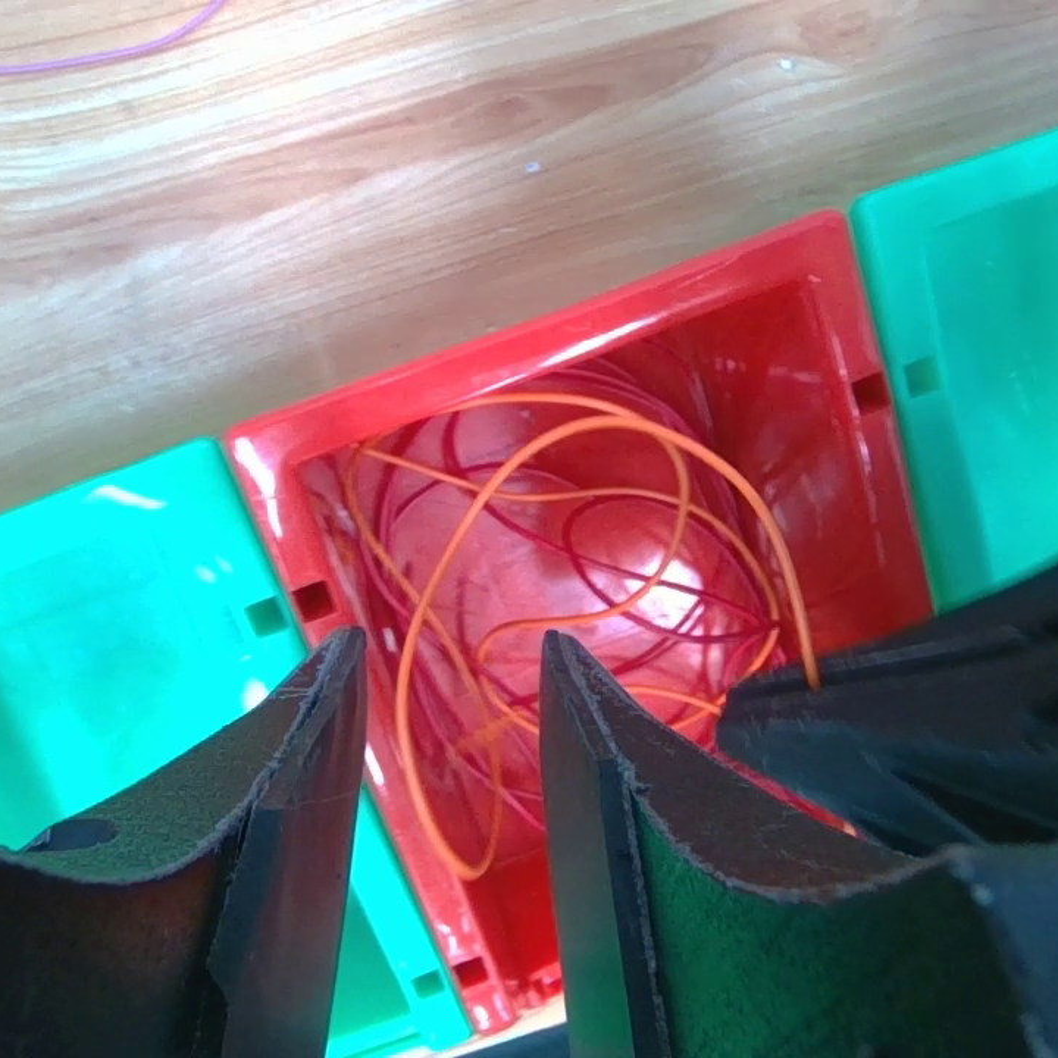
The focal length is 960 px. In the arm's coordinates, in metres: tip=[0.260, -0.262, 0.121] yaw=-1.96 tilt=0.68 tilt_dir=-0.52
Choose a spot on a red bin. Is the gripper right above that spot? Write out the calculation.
Red bin: pixel (541, 354)
Spot straight below the gripper: (412, 528)
Gap right in the picture ~ 0.019 m
Gap up in the picture ~ 0.047 m
Picture right, in the arm's axes = (cos(yaw), sin(yaw)) = (cos(-1.96), sin(-1.96)) = (-0.379, -0.925)
Picture up, in the arm's axes = (-sin(yaw), cos(yaw)) = (0.925, -0.379)
Move = gap right * picture right + gap up * picture up = 0.019 * (-0.379, -0.925) + 0.047 * (0.925, -0.379) = (0.036, -0.035) m
New position = tip + move = (0.260, -0.262) + (0.036, -0.035) = (0.296, -0.297) m
Distance to move = sqrt(0.036**2 + (-0.035)**2) = 0.050 m
Lined up (within 0.02 m)? 0.050 >= 0.02, so no
